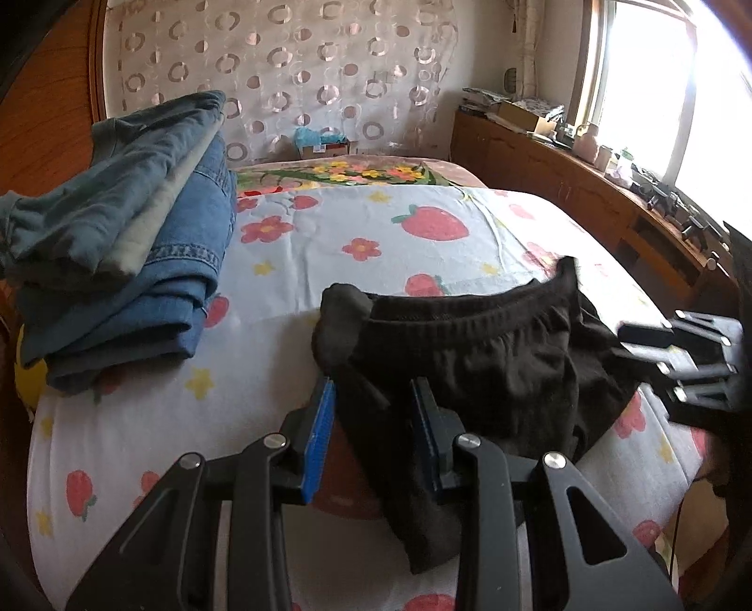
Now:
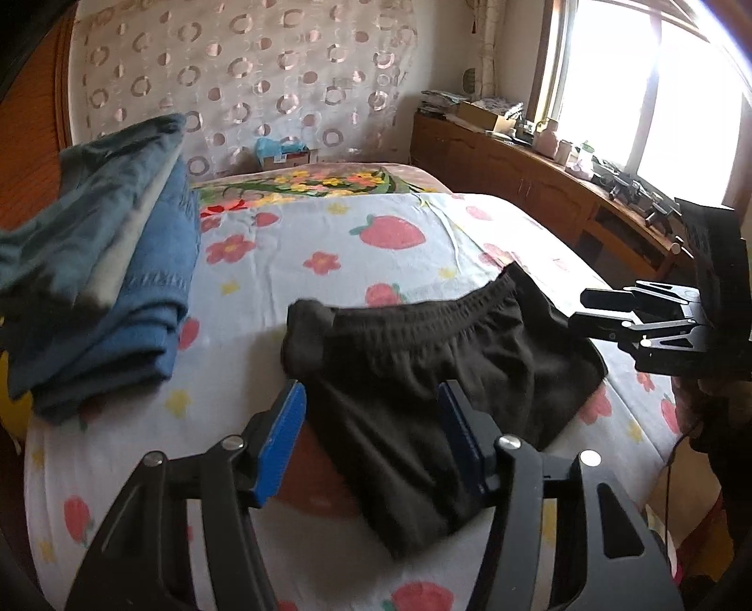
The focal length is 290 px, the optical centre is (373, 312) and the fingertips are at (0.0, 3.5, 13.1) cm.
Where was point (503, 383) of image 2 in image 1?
[551, 389]
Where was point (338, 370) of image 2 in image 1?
[373, 363]
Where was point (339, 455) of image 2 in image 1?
[368, 452]
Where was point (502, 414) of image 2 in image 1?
[546, 422]
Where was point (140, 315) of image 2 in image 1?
[166, 286]
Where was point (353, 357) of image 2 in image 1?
[390, 350]
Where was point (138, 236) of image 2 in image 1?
[170, 206]
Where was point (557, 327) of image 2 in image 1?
[600, 333]
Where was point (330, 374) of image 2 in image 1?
[364, 366]
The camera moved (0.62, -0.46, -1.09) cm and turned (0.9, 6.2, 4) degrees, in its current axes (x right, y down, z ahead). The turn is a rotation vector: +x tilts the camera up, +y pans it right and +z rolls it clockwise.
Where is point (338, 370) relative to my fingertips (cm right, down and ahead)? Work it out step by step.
In image 1: (373, 363)
Lens distortion: small
With the camera's turn undone = (373, 363) rotated by (-0.9, -6.2, -4) degrees = (345, 369)
Disparity in x = 345 - 338 = 7 px, too small to triangulate
Depth by eye ≈ 14.9 cm
Right of the camera ≈ -1.9 cm
Down from the camera ≈ 3.1 cm
Offset = (right, down, depth) - fingertips = (-1.9, 3.1, 14.9) - (0.0, 3.5, 13.1) = (-1.9, -0.4, 1.8) cm
Would closing now pinch that exact spot? no
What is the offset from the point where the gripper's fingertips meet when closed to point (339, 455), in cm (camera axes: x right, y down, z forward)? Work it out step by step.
In image 1: (368, 452)
Lens distortion: small
With the camera's turn undone = (368, 452) rotated by (-0.9, -6.2, -4) degrees = (346, 460)
Disparity in x = 346 - 339 = 7 px, too small to triangulate
Depth by eye ≈ 13.7 cm
Right of the camera ≈ -1.8 cm
Down from the camera ≈ 7.5 cm
Offset = (right, down, depth) - fingertips = (-1.8, 7.5, 13.7) - (0.0, 3.5, 13.1) = (-1.8, 4.0, 0.6) cm
Would closing now pinch that exact spot? no
